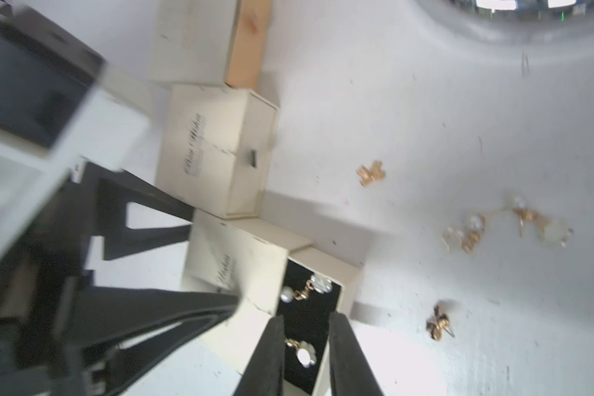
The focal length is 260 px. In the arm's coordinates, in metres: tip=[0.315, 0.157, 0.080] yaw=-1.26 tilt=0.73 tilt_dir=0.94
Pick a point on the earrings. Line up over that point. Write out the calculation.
Earrings: pixel (317, 285)
Where the gripper would land: (339, 283)
Error right in the image ≈ -0.012 m
Error up in the image ≈ -0.001 m
Image right, in the arm's axes = (cos(yaw), sin(yaw)) = (cos(-1.26), sin(-1.26)) = (0.306, -0.952)
Image up, in the arm's axes = (-sin(yaw), cos(yaw)) = (0.952, 0.306)
Move = error right × image right + error up × image up = -0.012 × (0.306, -0.952) + (-0.001) × (0.952, 0.306) = (-0.005, 0.011) m
Goal = tip + move = (0.315, 0.157) + (-0.005, 0.011) = (0.310, 0.168) m
Distance to move = √((-0.005)² + 0.011²) = 0.012 m
Lined up before the move (within 0.02 m)? 0.012 < 0.02, so yes
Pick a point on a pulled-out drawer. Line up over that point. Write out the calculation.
Pulled-out drawer: pixel (337, 263)
Where the gripper would land: (339, 283)
Error right in the image ≈ -0.002 m
Error up in the image ≈ 0.010 m
Image right, in the arm's axes = (cos(yaw), sin(yaw)) = (cos(-1.26), sin(-1.26)) = (0.306, -0.952)
Image up, in the arm's axes = (-sin(yaw), cos(yaw)) = (0.952, 0.306)
Move = error right × image right + error up × image up = -0.002 × (0.306, -0.952) + 0.010 × (0.952, 0.306) = (0.009, 0.005) m
Goal = tip + move = (0.315, 0.157) + (0.009, 0.005) = (0.324, 0.162) m
Distance to move = √(0.009² + 0.005²) = 0.010 m
Lined up before the move (within 0.02 m)? 0.010 < 0.02, so yes
